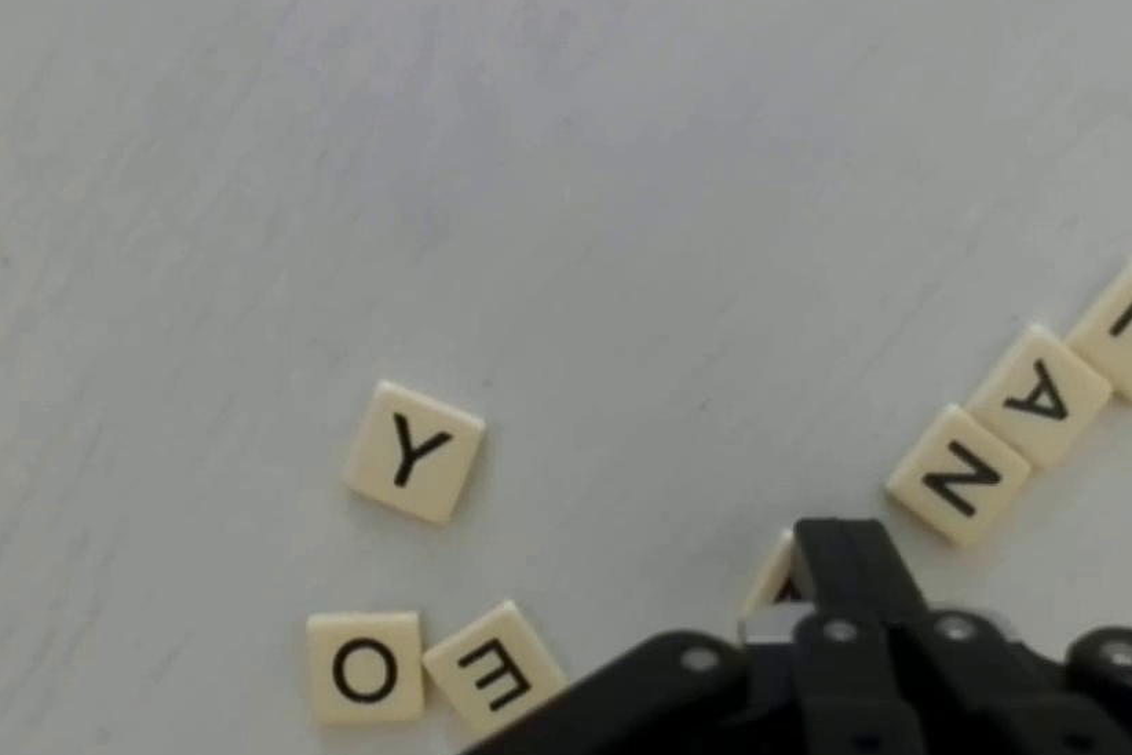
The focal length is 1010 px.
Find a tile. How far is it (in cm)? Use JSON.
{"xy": [416, 447], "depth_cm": 16.4}
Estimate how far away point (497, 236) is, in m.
0.163
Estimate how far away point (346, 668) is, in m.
0.170
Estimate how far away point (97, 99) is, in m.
0.153
